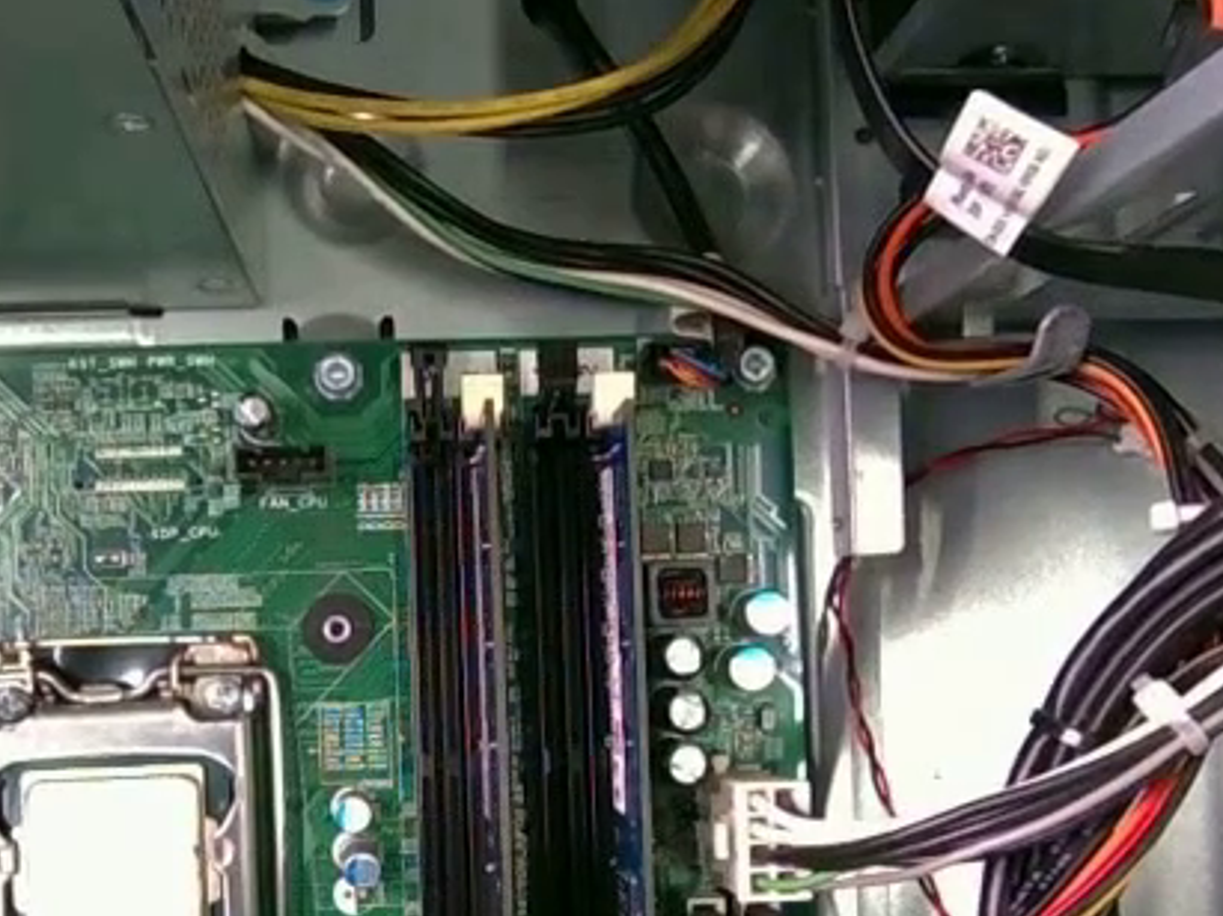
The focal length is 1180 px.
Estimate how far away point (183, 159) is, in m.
0.148
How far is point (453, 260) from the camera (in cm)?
21.3
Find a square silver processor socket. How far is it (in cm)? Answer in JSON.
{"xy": [111, 887], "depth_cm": 19.5}
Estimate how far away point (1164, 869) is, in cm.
22.5
